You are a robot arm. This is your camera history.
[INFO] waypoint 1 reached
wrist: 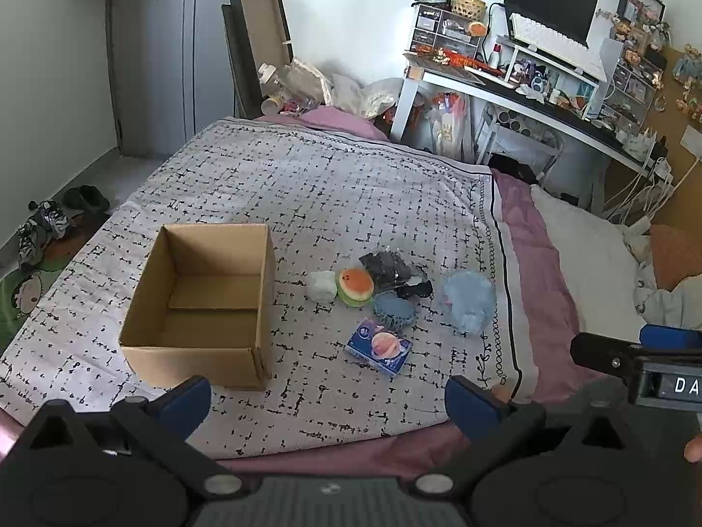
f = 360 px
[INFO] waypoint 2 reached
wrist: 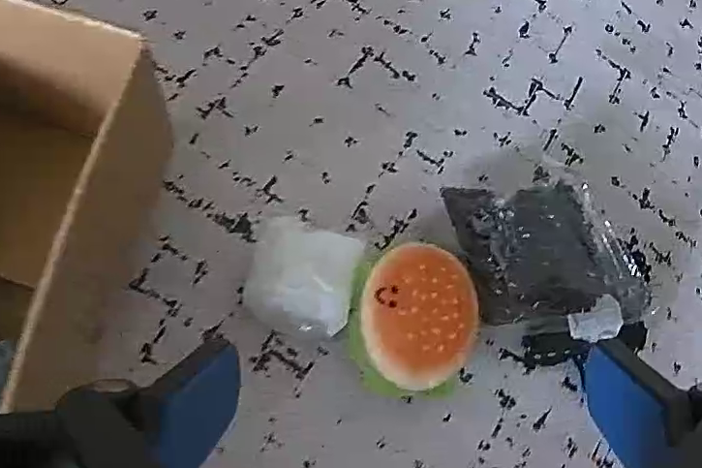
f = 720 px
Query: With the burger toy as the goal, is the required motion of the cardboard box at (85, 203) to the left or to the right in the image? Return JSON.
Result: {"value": "right"}
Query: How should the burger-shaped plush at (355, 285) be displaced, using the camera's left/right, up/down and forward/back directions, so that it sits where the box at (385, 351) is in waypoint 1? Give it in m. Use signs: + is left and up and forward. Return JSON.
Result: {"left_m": -0.031, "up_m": -0.079, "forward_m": -0.056}
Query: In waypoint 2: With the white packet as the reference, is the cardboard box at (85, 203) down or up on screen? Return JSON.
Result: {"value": "up"}
